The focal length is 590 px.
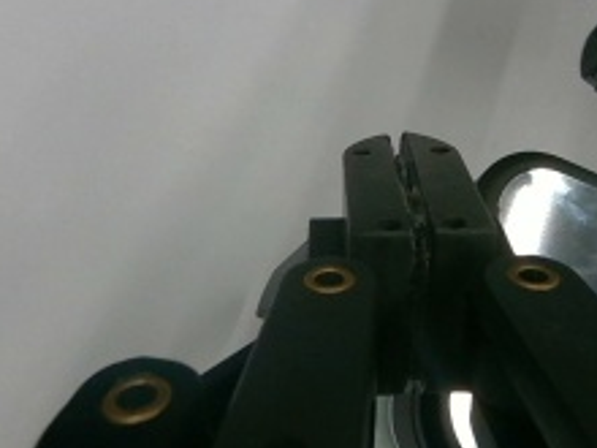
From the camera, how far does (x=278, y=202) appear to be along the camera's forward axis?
0.676 feet

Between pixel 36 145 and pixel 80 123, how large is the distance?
0.050 ft

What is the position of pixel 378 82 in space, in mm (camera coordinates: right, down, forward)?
(32, -56, 229)

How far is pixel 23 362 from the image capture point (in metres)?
0.177

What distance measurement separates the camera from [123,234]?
0.636ft

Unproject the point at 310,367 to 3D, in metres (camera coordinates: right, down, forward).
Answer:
(0.001, 0.015, 0.062)

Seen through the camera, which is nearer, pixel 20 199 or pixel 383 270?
pixel 383 270

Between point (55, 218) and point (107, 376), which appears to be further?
point (55, 218)

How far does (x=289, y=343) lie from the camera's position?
66 mm

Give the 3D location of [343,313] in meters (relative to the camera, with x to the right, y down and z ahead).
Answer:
(0.005, 0.010, 0.070)

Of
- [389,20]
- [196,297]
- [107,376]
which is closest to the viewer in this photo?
[107,376]

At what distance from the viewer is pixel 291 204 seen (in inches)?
8.12

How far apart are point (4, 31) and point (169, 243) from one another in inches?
3.80

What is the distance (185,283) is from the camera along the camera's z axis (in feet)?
0.629

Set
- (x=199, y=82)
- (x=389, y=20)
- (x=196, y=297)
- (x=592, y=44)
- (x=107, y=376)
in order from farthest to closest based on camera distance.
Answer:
(x=389, y=20) > (x=199, y=82) > (x=196, y=297) > (x=592, y=44) > (x=107, y=376)

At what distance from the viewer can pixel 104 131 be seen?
0.204m

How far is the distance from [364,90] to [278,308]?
16.9 centimetres

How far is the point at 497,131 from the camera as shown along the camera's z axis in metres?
0.230

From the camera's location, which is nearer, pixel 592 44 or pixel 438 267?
pixel 438 267

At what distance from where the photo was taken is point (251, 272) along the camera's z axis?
0.196 m

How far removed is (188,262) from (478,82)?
0.138m

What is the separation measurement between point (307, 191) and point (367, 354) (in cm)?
14.8
